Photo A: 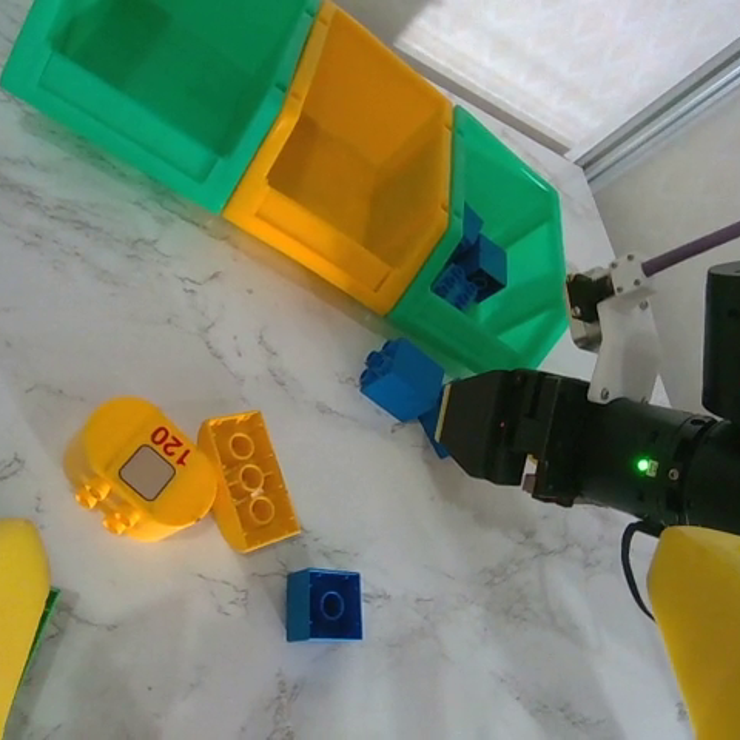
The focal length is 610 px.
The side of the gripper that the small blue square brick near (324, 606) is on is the left.
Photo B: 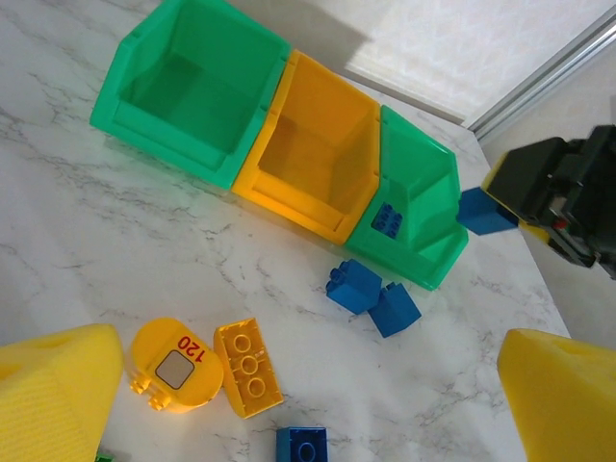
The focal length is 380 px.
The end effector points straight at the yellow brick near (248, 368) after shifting 1.8 in left and 5.9 in down.
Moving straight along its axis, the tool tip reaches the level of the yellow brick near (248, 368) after 4.7 in.
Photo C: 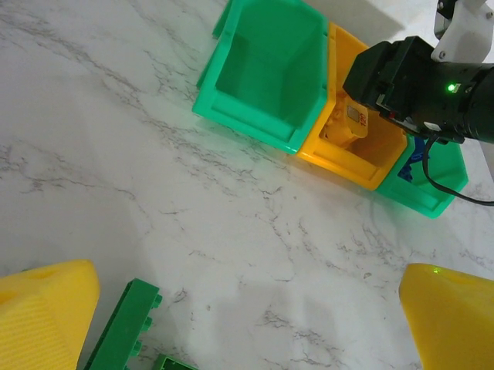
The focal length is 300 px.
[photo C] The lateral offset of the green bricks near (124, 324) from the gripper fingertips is 3.2 in left.
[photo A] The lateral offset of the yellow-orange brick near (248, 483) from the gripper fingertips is 1.9 in left.
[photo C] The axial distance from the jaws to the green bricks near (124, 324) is 2.2 in.
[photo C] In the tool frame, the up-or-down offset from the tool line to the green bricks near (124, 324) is 4.1 in down.
